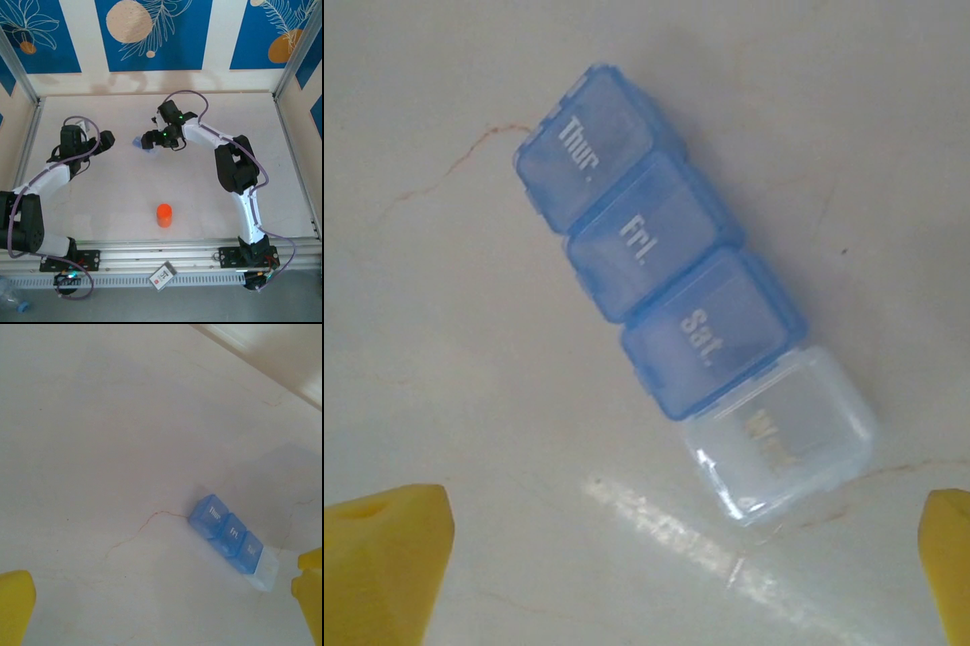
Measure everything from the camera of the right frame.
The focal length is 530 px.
<question>vertical offset of the containers seen at (688, 355) from the tool axis in the tool frame in inches?</question>
<answer>0.3 up</answer>
<question>Given the gripper's current pointing direction, how far ahead of the fingertips is the containers seen at (688, 355) in inches? Just the number.</question>
<answer>1.6</answer>
